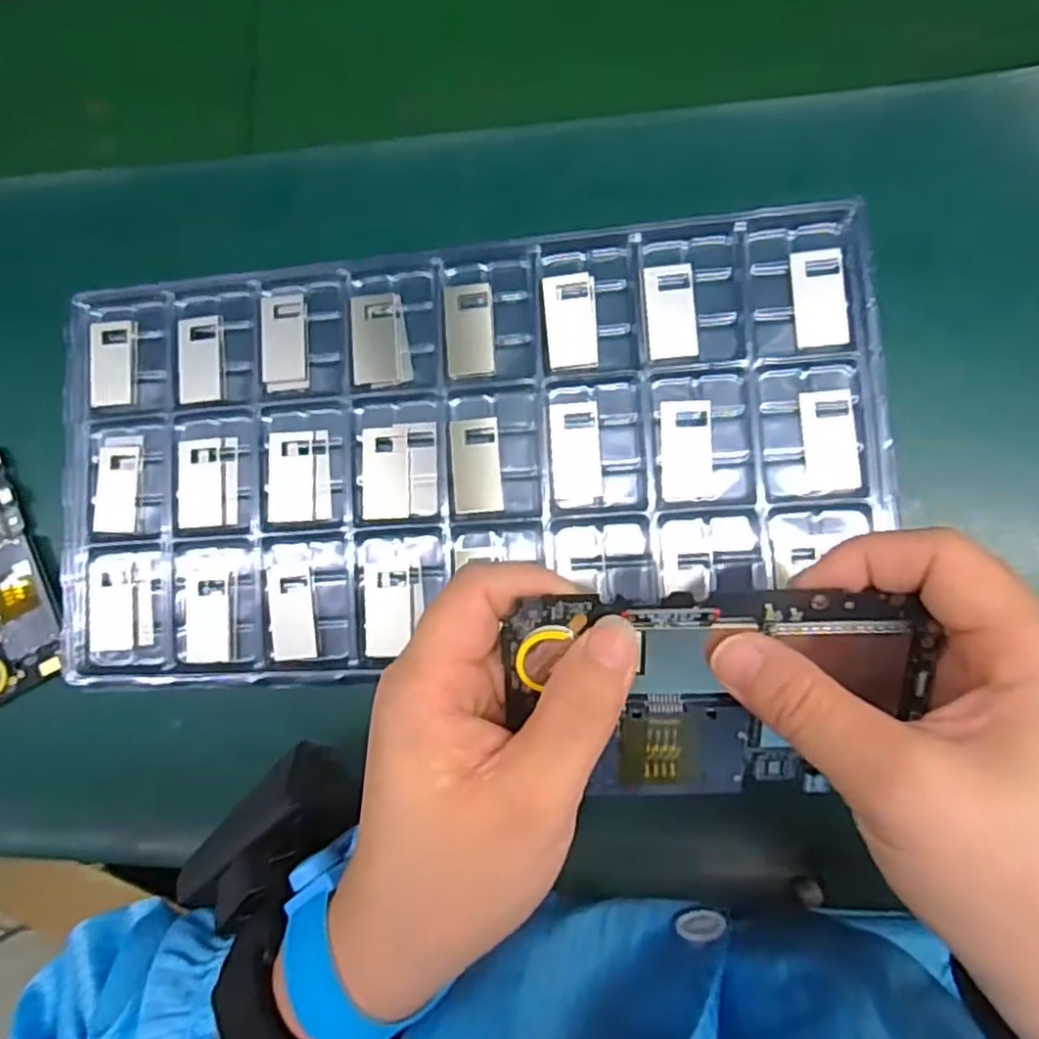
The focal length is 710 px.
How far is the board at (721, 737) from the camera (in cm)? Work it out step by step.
Edges: (504, 690), (930, 690)
Actual size ~ 12.6 cm
Size in pixels = 930 - 504 = 426 px
Depth = focal length * actual size / size in pixels = 710 * 12.6 / 426 = 21.0 cm
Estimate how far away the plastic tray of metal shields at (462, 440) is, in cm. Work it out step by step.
Edges: (65, 503), (885, 403)
Actual size ~ 38.7 cm
Size in pixels = sqrt((885 - 65)**2 + (503 - 403)**2) = 826 px
Depth = focal length * actual size / size in pixels = 710 * 38.7 / 826 = 33.3 cm
